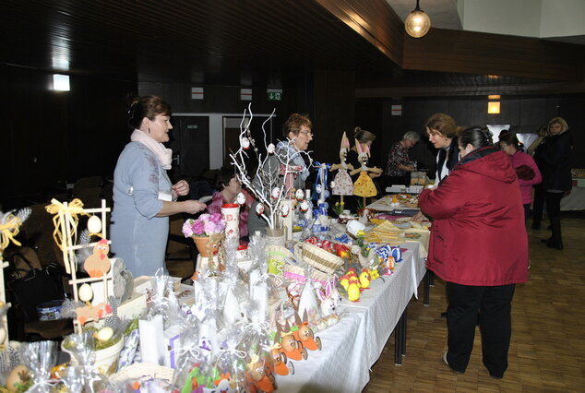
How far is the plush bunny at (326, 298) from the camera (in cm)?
201.0
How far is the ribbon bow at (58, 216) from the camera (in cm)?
147.9
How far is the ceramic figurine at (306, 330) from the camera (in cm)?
166.3
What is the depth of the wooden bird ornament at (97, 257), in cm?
153.8
